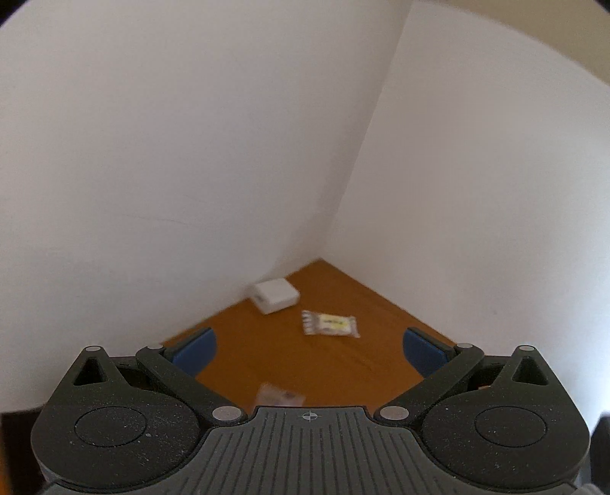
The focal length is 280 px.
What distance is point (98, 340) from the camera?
6.64 inches

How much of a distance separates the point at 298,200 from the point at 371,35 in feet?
0.705

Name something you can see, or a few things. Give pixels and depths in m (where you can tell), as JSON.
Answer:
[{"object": "blurred clear packet", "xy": [278, 396]}, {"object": "white block", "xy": [273, 296], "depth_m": 0.347}, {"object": "yellow-label packet", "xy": [330, 324], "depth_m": 0.365}]

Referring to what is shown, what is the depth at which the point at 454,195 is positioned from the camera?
0.335 m

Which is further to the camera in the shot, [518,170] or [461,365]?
[518,170]

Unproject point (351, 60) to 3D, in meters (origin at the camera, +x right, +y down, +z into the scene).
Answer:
(0.047, -0.210, 0.244)

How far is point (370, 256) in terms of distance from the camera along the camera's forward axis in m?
0.430

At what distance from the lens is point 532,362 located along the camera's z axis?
0.234 feet

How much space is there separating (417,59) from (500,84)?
0.383 feet

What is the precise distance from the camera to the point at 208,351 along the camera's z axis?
0.118m

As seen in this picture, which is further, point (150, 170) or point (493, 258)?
point (493, 258)

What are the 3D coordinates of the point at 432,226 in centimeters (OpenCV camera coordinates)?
(17.2, -4.6, 36.4)

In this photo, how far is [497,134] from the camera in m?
0.275

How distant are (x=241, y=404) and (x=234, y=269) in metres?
0.133

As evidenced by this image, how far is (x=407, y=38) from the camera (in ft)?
0.934

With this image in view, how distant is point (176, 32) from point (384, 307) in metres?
0.429

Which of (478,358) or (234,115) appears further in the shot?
(234,115)

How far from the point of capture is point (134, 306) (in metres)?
0.190
